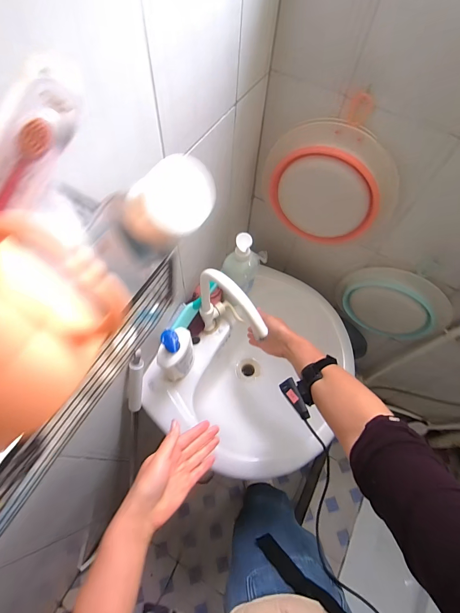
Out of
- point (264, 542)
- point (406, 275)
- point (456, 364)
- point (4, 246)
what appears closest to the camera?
point (4, 246)

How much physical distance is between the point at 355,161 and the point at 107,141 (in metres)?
0.452

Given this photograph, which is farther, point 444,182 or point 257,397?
point 257,397

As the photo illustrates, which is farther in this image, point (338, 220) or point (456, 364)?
point (456, 364)

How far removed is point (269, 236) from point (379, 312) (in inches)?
15.13

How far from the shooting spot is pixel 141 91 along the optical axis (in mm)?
326

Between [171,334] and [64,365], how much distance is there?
442 millimetres

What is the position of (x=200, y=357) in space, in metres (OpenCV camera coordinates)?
(-0.072, 0.125, 0.761)

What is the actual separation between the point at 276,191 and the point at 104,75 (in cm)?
48.2

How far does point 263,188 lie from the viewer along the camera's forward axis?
739 mm

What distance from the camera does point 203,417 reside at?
2.614 feet

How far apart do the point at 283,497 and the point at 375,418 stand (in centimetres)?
80.1

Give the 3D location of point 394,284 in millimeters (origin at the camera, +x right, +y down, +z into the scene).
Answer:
(423, -56, 800)

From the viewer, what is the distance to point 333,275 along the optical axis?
2.902ft

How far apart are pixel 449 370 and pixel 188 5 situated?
102.6 centimetres

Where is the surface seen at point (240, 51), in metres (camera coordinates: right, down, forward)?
(0.016, -0.375, 0.459)

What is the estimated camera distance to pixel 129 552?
36.8cm

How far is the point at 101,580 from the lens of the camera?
349 millimetres

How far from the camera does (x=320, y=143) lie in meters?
0.591

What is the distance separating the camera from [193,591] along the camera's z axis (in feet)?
3.583

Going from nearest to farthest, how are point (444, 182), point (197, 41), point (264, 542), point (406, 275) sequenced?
point (197, 41) → point (444, 182) → point (264, 542) → point (406, 275)

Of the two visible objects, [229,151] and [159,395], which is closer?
[229,151]

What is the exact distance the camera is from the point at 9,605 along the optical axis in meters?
0.893
